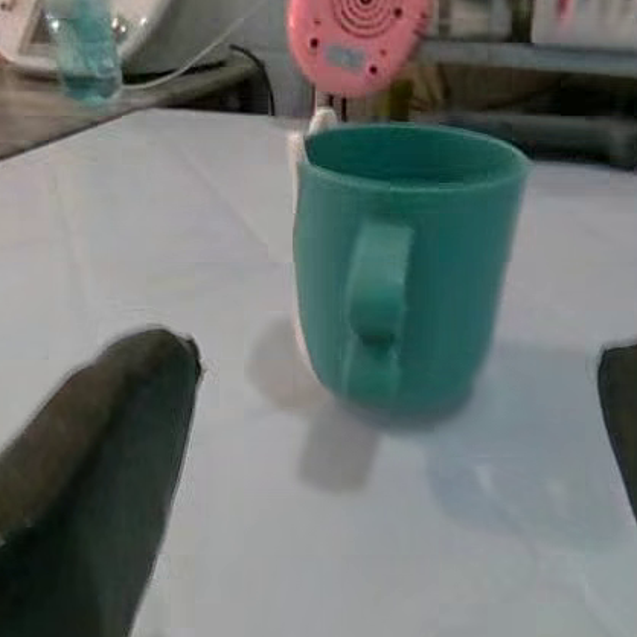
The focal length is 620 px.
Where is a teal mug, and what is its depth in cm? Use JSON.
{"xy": [407, 206], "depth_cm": 17.8}
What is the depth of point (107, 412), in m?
0.070
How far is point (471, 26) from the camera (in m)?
0.598
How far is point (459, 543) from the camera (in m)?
0.185
